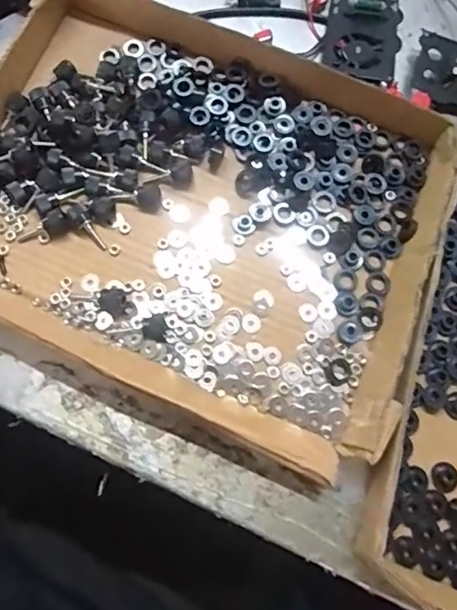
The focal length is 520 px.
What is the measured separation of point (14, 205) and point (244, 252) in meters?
0.163

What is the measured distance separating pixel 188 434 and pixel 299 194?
175 mm

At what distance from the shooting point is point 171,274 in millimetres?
345

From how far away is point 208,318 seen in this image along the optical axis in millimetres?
343

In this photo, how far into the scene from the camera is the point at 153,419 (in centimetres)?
33.3

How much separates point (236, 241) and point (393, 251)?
106 mm

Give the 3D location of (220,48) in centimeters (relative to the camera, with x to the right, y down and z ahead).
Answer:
(-0.6, -19.0, 35.8)

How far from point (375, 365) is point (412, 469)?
0.202ft

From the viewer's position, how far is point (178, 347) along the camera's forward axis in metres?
0.335

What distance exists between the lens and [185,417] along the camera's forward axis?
1.097 ft

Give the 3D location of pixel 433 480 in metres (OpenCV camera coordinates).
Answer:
(0.119, 0.100, 0.332)

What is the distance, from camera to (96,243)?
1.135 ft

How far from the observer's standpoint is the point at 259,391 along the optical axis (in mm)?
335

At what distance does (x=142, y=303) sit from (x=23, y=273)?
8.3 cm

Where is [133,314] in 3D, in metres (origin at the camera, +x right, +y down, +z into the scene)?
(-0.062, 0.005, 0.335)

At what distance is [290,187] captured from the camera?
0.360 meters

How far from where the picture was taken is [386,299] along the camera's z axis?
13.80 inches

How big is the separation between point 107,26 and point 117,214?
0.154 metres
